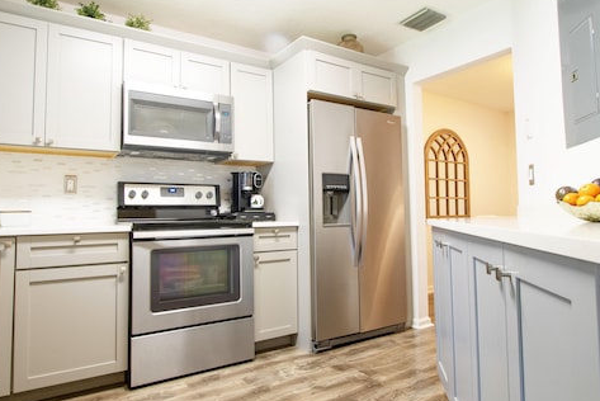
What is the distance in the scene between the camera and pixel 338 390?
6.71 feet

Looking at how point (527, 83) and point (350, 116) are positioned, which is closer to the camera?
point (527, 83)

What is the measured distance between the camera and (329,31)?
124 inches

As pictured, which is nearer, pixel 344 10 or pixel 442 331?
pixel 442 331

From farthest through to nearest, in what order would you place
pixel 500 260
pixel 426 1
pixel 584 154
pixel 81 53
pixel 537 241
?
pixel 426 1 → pixel 81 53 → pixel 584 154 → pixel 500 260 → pixel 537 241

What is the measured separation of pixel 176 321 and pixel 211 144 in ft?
4.02

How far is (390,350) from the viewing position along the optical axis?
2.66m

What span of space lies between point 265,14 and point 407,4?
1.07 m

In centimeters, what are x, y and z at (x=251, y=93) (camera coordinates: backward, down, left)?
(-296, -87, 40)

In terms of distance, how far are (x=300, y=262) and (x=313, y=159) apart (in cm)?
78

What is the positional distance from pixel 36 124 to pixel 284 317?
204 cm

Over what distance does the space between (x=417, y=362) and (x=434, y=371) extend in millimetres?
150

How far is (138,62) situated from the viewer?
246 centimetres

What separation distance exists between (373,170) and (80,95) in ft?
7.02

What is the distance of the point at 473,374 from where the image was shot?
126cm

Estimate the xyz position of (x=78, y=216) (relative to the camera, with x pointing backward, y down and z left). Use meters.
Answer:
(-2.45, 0.11, 1.53)

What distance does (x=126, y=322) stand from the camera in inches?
81.5

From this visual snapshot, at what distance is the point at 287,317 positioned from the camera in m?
2.70

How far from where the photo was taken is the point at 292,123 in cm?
284

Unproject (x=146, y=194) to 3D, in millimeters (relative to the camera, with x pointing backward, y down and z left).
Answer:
(-2605, -41, 1112)

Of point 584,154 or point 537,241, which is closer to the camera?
point 537,241

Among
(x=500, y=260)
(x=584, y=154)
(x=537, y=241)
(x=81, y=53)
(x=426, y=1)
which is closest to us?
(x=537, y=241)

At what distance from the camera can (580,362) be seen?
62cm
